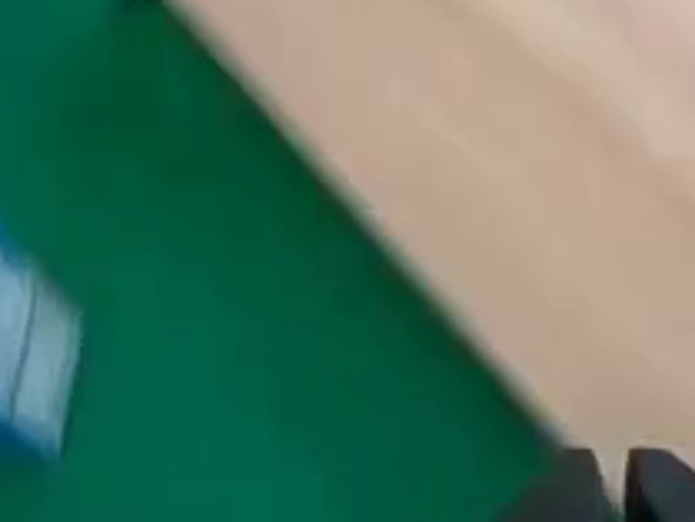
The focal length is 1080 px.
**Question:** How far away from the viewer does pixel (151, 304) sit? (Unit: millimeters)
**Answer:** 341 mm

**Question:** I'd like the distance from the camera to pixel (297, 413). (Unit: millimeters)
**Answer:** 316 mm

**Question:** how much further is pixel (124, 141) than pixel (44, 503) from the cam
(Unit: millimeters)
**Answer:** 51 mm

**Question:** How far back from the lens is pixel (211, 510)? (Unit: millimeters)
**Answer:** 308 mm

**Question:** Range to pixel (623, 440)? (Unit: millimeters)
**Answer:** 250 mm

**Question:** 440 mm: is pixel (367, 423) farther than that from the camera?
**Answer:** no

